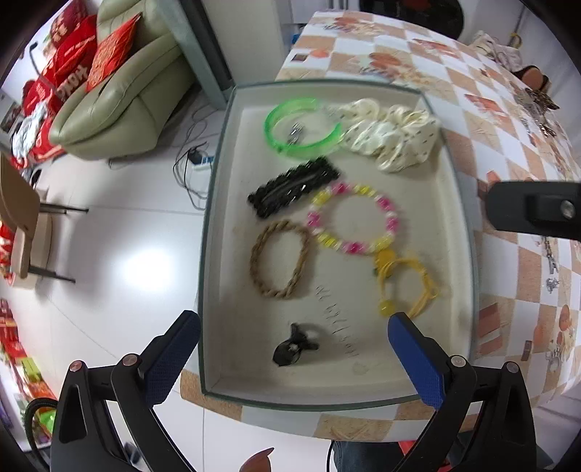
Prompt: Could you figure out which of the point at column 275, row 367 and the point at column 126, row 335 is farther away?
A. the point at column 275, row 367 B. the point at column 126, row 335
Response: B

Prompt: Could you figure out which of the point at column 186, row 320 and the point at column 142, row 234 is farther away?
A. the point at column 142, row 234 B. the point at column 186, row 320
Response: A

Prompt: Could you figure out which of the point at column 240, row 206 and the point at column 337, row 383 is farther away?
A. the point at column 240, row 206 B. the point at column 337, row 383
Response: A

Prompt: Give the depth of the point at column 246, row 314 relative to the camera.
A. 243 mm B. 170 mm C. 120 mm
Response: B

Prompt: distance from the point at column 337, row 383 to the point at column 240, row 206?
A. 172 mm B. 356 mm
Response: A

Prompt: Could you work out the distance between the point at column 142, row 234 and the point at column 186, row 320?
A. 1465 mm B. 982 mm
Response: B

